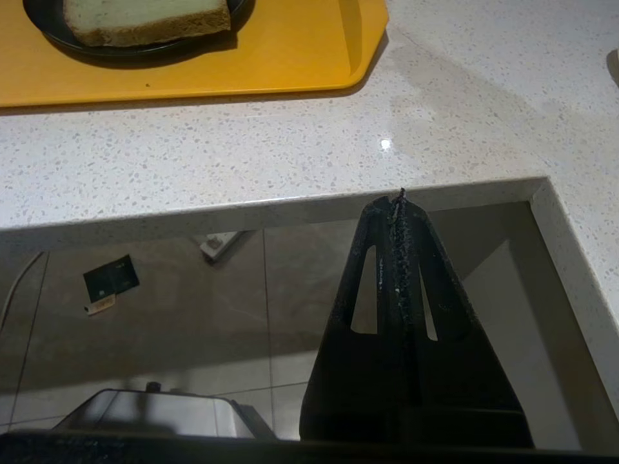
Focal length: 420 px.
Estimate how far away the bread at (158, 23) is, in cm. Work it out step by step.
Real size ≈ 12.8 cm
Edge pixels: (66, 23), (229, 23)
Apparent size = 229 − 66 = 163 px
Depth = focal length × real size ÷ apparent size = 420 × 12.8 ÷ 163 = 33.0 cm
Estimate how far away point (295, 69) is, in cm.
37.0
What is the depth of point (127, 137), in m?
0.321
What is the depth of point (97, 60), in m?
0.356
